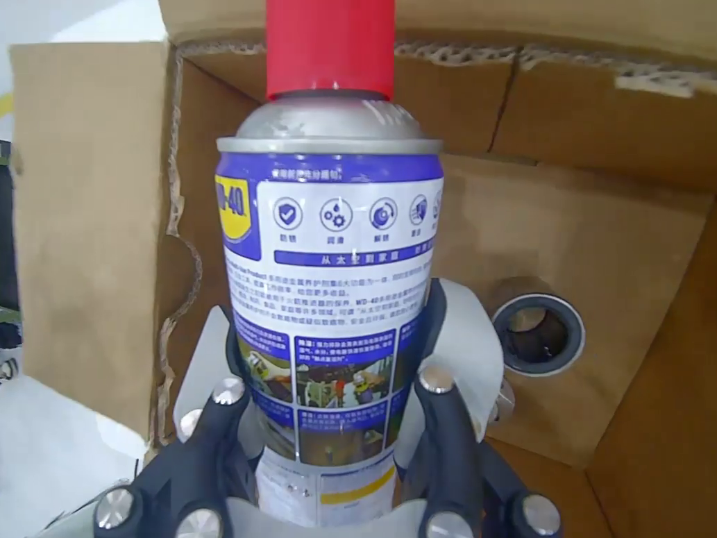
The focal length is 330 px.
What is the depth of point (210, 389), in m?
0.090
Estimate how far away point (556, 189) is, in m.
0.224
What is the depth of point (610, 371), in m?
0.236
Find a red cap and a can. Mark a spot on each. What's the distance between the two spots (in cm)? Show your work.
Red cap: at (330, 6), depth ≈ 6.6 cm
Can: at (330, 189), depth ≈ 6.8 cm
Difference in the image plane ≈ 3.9 cm
Depth difference = 6.8 - 6.6 = 0.2 cm
Straight-line distance = sqrt(difference in the image plane^2 + depth difference^2) = sqrt(3.9^2 + 0.2^2) = 3.9 cm
